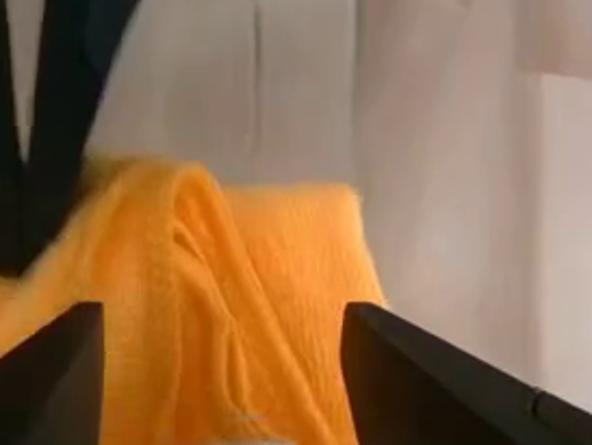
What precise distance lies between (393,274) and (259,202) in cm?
4.5

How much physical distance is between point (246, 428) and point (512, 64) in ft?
0.42

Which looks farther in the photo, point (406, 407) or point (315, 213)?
point (315, 213)

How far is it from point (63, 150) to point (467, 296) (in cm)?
11.2

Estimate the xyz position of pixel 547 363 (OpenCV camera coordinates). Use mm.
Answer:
(60, 34, 186)

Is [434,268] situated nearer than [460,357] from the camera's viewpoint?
No

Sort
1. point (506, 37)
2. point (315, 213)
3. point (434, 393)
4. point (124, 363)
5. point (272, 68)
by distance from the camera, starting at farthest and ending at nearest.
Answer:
1. point (506, 37)
2. point (272, 68)
3. point (315, 213)
4. point (124, 363)
5. point (434, 393)

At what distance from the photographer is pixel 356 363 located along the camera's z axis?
0.340ft

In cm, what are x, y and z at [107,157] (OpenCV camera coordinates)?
(-4.2, -1.5, 15.3)

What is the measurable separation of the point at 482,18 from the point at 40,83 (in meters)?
0.14

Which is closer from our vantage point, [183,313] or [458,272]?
[183,313]

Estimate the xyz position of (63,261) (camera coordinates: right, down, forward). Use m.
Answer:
(-0.040, 0.007, 0.116)

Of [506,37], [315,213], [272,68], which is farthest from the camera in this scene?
[506,37]

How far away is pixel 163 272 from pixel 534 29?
5.30 inches

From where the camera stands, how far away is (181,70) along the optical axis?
0.17 m

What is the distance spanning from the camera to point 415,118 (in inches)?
7.40

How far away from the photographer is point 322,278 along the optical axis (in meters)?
0.15

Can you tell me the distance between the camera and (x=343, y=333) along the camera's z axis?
110 mm

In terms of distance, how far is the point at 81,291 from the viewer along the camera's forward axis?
115 millimetres

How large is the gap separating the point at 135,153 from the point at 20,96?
3.0cm

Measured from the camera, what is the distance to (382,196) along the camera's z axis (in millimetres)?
181

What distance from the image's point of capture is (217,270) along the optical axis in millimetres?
133

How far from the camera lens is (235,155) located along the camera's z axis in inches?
6.74
